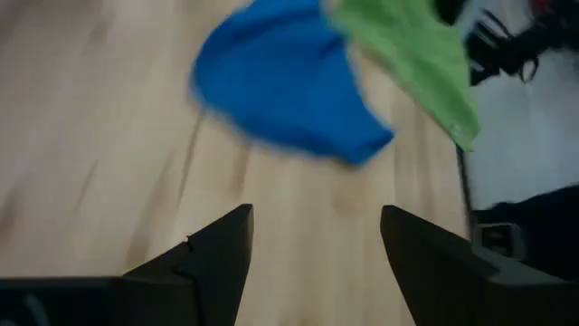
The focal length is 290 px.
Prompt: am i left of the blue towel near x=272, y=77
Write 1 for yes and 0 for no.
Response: 0

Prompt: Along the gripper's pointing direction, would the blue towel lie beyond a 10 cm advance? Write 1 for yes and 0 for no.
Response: 1

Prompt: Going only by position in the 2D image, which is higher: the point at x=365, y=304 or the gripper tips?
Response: the gripper tips

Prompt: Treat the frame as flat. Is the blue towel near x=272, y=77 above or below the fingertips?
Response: above

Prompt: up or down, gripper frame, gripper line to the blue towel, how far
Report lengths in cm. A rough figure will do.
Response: up: 4

